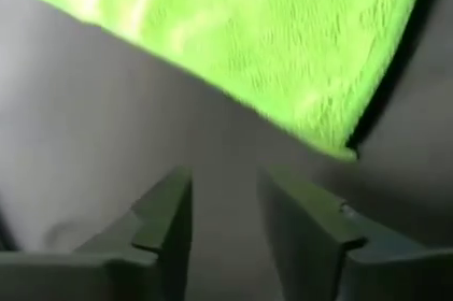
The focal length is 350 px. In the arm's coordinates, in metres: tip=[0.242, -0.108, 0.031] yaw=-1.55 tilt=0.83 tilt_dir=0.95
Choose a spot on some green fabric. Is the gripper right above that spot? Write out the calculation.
Green fabric: at (269, 4)
Spot straight below the gripper: (275, 176)
Gap right in the image: about 0.005 m
Gap up in the image: about 0.064 m
Image right, in the arm's axes = (cos(yaw), sin(yaw)) = (cos(-1.55), sin(-1.55)) = (0.021, -1.000)
Image up, in the arm's axes = (-sin(yaw), cos(yaw)) = (1.000, 0.021)
Move = gap right * image right + gap up * image up = 0.005 * (0.021, -1.000) + 0.064 * (1.000, 0.021) = (0.064, -0.004) m
Goal = tip + move = (0.242, -0.108) + (0.064, -0.004) = (0.306, -0.112) m
Distance to move = sqrt(0.064^2 + (-0.004)^2) = 0.064 m
Lined up (within 0.02 m)? 0.064 >= 0.02, so no
